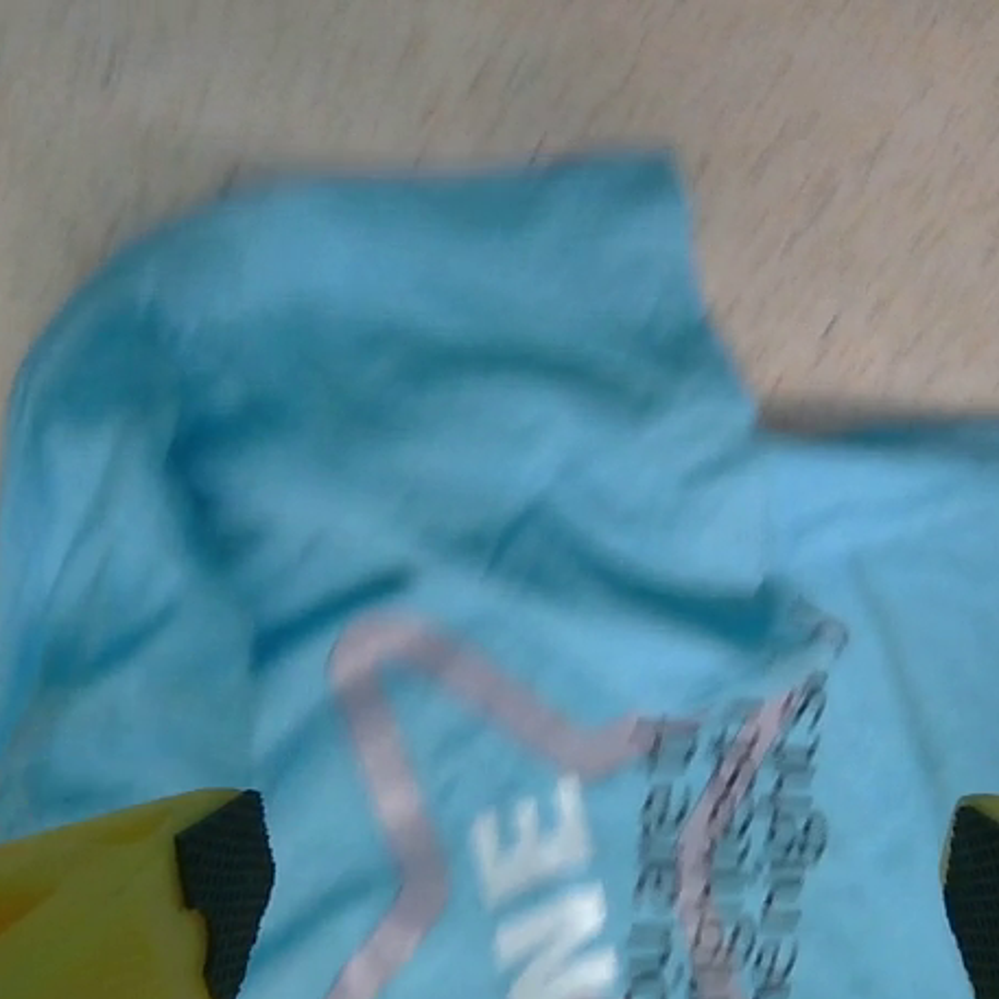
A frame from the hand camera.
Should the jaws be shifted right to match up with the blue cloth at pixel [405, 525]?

nope

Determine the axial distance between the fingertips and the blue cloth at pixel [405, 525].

5.2 in

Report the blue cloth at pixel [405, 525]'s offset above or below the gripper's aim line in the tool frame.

1.2 in down

